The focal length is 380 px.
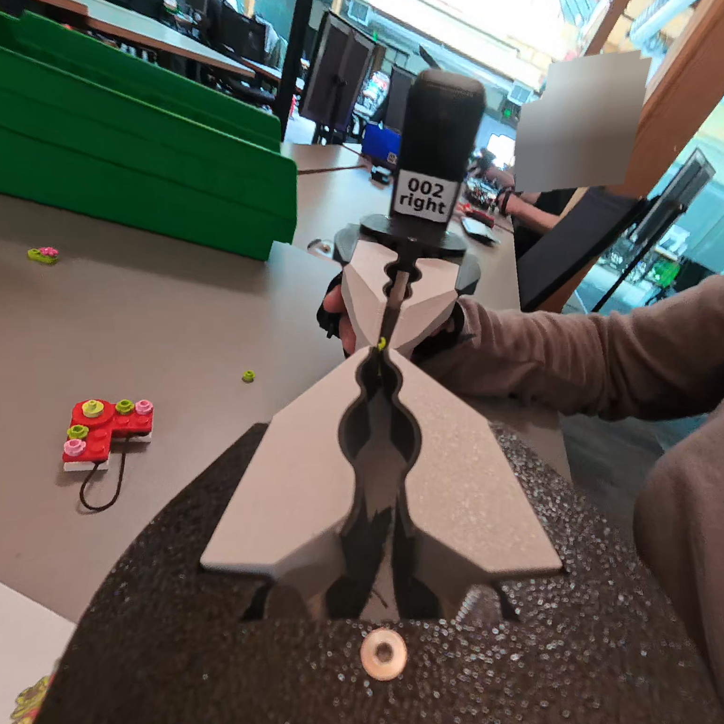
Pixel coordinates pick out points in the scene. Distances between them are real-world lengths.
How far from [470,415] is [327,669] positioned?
0.217ft

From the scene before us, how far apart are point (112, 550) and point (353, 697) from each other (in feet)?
0.49

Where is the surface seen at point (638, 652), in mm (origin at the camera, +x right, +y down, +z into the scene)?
(39, 41, 48)

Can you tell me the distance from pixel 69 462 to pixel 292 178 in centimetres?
28.2

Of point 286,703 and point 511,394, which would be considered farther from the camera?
point 511,394

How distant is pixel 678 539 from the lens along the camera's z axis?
21.1 cm

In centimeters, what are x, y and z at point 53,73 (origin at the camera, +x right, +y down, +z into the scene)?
(-20.6, -19.2, 28.4)

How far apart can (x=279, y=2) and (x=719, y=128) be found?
559.7cm

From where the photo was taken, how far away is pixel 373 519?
20.4 cm

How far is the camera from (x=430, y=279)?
7.92 inches

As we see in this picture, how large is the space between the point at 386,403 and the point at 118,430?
6.75 inches

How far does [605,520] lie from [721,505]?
20.8 centimetres

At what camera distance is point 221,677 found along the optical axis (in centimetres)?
4.5

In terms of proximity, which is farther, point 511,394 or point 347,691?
point 511,394

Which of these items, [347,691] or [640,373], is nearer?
[347,691]

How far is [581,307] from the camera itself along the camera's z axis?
3.64 metres

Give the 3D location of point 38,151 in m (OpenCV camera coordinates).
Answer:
(-0.242, -0.155, 0.314)

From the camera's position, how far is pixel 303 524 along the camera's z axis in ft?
0.23

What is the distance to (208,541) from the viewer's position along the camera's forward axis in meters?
0.07

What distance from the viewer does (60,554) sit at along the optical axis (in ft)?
0.47

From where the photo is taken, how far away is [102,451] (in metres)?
0.17
